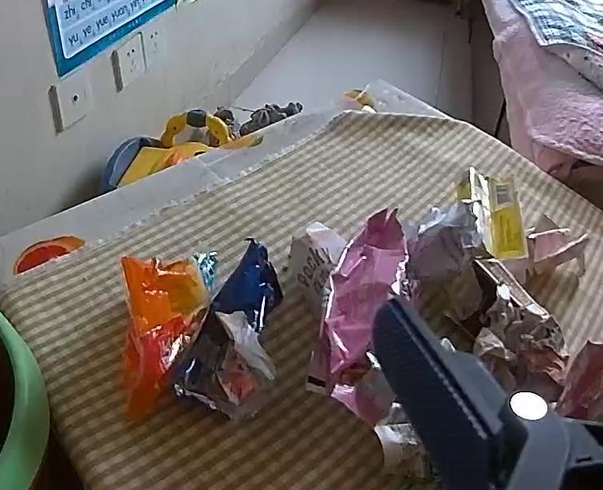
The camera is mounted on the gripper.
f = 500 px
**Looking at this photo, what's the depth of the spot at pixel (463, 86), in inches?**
Approximately 66.3 in.

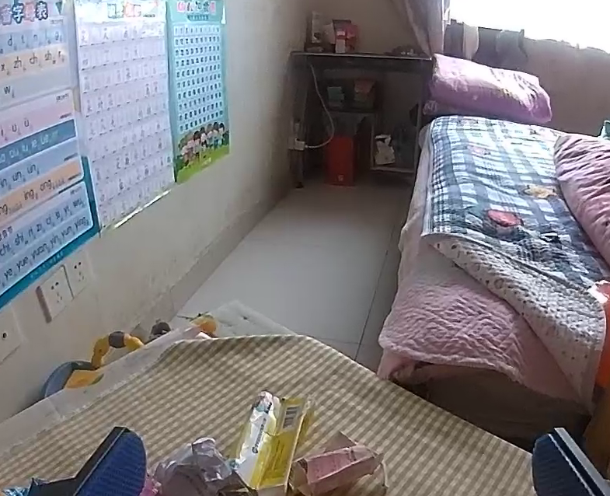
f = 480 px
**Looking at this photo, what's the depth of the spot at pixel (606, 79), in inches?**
Approximately 92.8 in.

